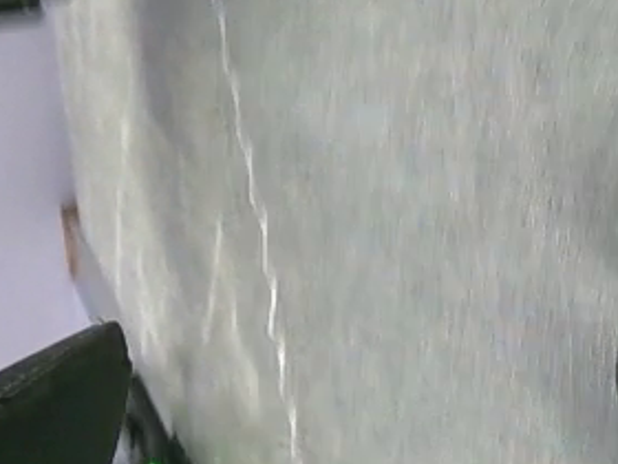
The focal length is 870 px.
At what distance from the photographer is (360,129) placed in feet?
0.74

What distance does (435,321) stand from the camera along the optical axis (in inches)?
8.19

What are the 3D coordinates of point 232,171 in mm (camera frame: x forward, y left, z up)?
(331, 28, 23)

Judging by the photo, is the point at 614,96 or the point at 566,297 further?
the point at 566,297

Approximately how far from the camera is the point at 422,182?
202 millimetres

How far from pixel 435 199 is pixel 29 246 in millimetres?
624

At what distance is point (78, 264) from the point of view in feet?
2.49

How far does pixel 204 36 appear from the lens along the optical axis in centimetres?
32.8

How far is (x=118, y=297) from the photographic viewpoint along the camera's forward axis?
2.067 feet

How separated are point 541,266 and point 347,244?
0.291 ft

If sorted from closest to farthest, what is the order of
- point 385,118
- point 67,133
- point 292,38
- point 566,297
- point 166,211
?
point 566,297 → point 385,118 → point 292,38 → point 166,211 → point 67,133

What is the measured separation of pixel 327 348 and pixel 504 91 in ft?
0.44

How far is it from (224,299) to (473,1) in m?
0.23

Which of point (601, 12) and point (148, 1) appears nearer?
point (601, 12)

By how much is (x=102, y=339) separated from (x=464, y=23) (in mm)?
93

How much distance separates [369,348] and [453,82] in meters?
0.09

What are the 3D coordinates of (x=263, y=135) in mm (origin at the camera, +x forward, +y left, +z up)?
(294, 15, 32)

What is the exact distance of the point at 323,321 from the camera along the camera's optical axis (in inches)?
10.94

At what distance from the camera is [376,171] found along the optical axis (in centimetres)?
22.3

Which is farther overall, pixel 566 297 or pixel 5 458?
pixel 566 297

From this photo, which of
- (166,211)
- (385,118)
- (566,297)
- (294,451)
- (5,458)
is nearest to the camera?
(5,458)

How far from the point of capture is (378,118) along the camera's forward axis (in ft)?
0.71

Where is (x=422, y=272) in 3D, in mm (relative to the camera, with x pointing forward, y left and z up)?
(210, -28, -10)
